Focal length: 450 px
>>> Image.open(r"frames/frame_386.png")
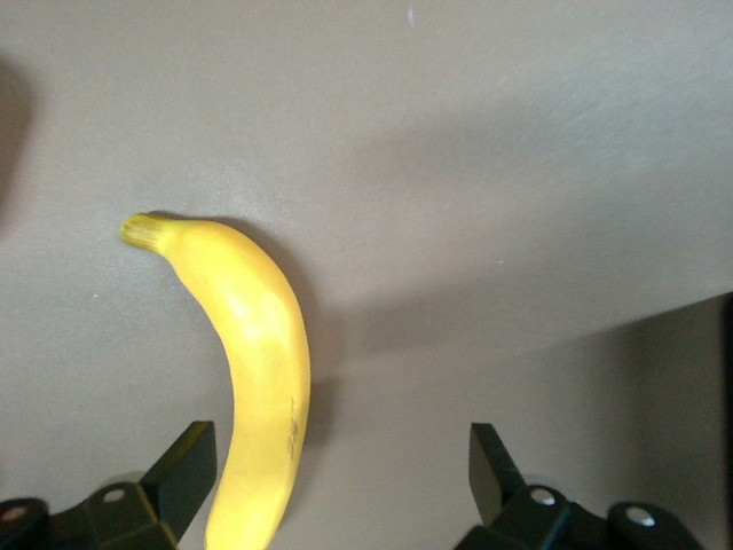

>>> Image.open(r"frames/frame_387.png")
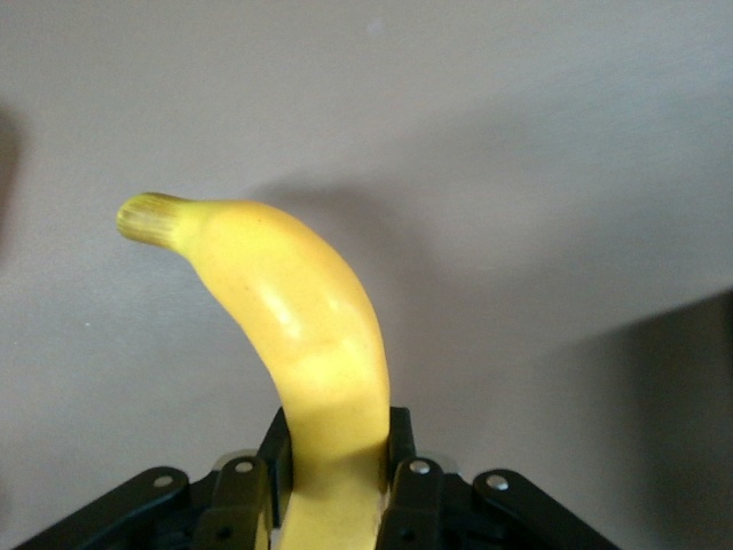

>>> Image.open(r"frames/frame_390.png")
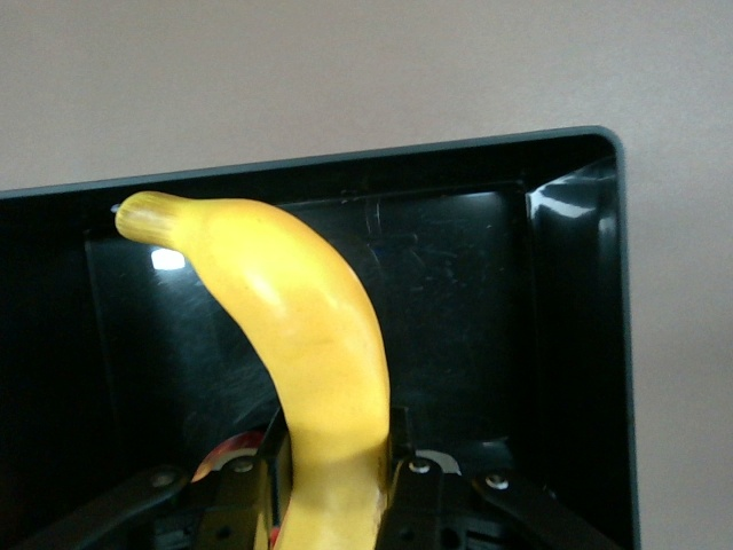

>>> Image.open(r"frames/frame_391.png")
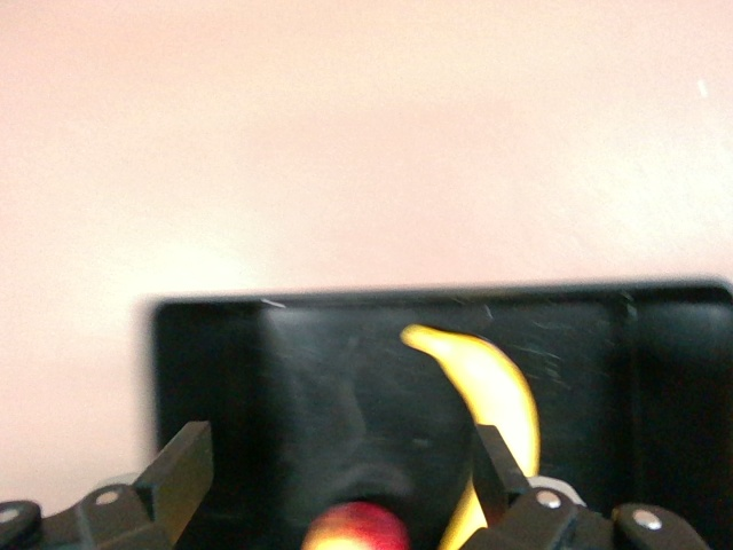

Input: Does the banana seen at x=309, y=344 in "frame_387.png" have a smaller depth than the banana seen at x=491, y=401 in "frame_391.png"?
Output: Yes
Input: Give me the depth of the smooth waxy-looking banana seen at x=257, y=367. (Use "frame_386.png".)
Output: Approximately 201 millimetres
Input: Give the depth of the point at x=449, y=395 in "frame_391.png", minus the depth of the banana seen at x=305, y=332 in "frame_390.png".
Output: 196 millimetres
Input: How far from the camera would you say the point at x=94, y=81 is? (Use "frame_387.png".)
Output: Approximately 216 millimetres
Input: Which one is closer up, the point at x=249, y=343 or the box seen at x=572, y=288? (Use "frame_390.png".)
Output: The box seen at x=572, y=288
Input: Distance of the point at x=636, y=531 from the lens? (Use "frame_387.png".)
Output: Approximately 236 millimetres
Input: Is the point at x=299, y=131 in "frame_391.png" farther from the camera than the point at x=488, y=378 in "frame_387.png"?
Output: Yes
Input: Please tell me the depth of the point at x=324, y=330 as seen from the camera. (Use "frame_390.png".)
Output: Approximately 131 millimetres
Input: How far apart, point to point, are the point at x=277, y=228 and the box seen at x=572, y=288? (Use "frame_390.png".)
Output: Approximately 181 millimetres
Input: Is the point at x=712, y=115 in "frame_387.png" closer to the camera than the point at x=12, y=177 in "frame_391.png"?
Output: Yes
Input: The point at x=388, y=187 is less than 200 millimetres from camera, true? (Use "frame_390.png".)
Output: No
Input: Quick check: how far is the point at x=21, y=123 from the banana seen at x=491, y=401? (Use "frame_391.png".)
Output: Approximately 460 millimetres
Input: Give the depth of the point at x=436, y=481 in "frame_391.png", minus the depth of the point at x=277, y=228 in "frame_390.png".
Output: 192 millimetres
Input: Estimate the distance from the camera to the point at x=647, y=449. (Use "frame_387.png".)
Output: Approximately 228 millimetres
